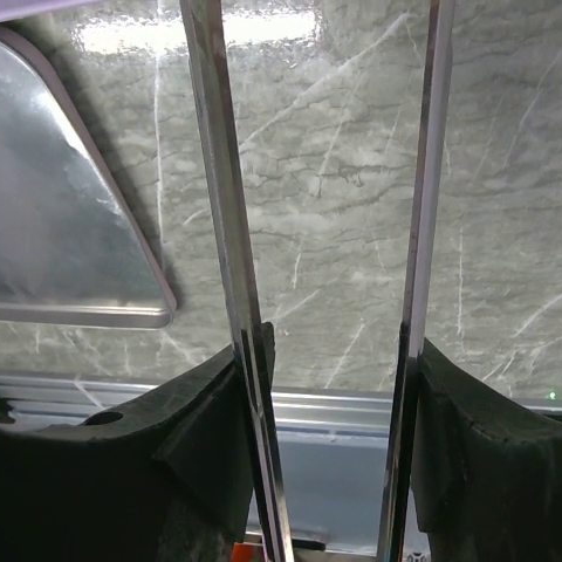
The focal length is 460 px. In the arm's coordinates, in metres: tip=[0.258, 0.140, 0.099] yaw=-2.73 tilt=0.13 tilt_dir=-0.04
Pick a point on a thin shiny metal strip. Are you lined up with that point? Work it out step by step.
Thin shiny metal strip: pixel (249, 322)
Spot straight below the gripper: (363, 177)
Error right in the picture ≈ -0.014 m
Error up in the picture ≈ 0.041 m, ignoring height (the point only appears below the landing spot because of the viewpoint)
Picture right, in the arm's axes = (cos(yaw), sin(yaw)) = (cos(-2.73), sin(-2.73)) = (-0.916, -0.400)
Picture up, in the arm's axes = (-sin(yaw), cos(yaw)) = (0.400, -0.916)
Move = error right × picture right + error up × picture up = -0.014 × (-0.916, -0.400) + 0.041 × (0.400, -0.916) = (0.029, -0.032) m
Target = tip + move = (0.258, 0.140) + (0.029, -0.032) = (0.287, 0.108) m
Length of the move = √(0.029² + (-0.032)²) = 0.043 m
Lined up (within 0.02 m)? 0.043 ≥ 0.02, so no
